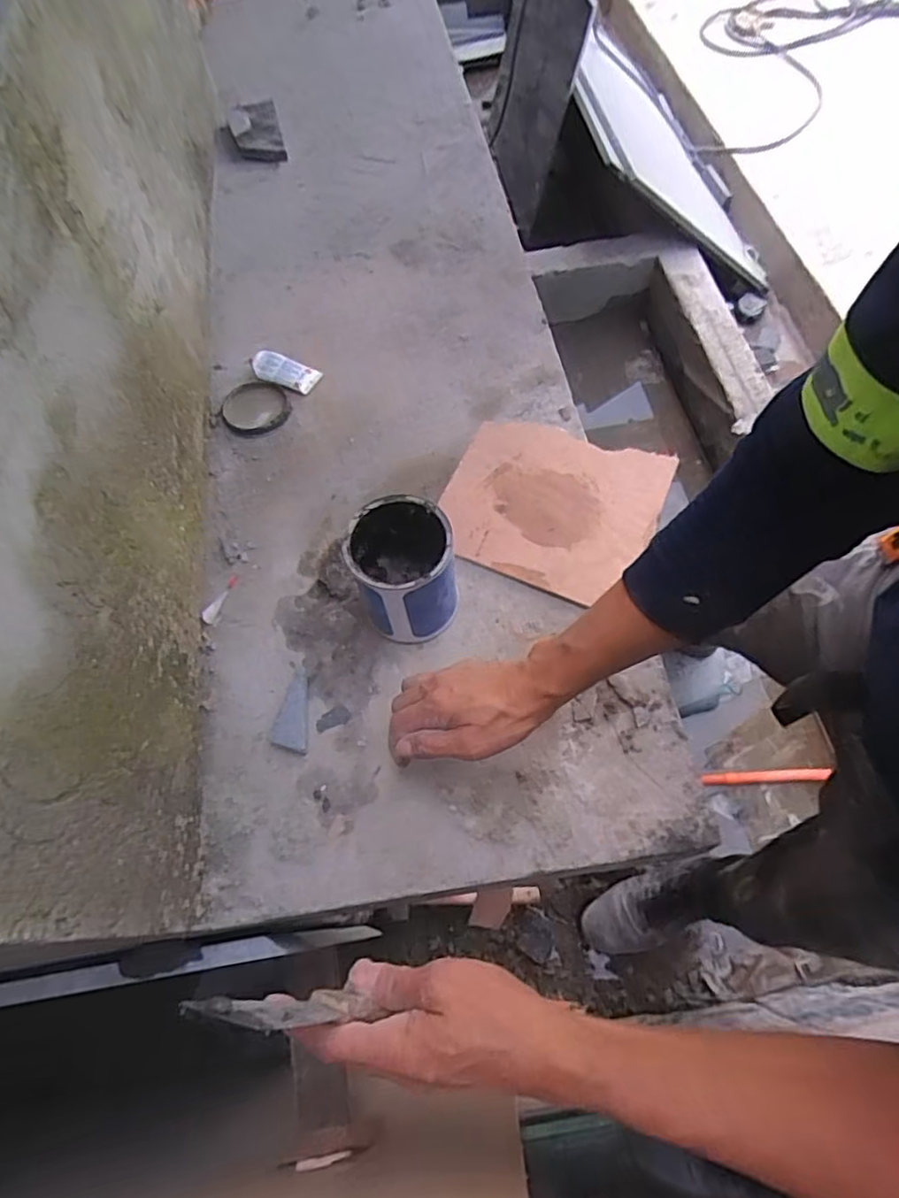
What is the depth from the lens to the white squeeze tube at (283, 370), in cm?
81.6
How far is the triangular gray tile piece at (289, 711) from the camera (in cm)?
60.5
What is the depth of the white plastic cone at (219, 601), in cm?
67.1
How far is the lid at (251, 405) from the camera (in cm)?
79.8
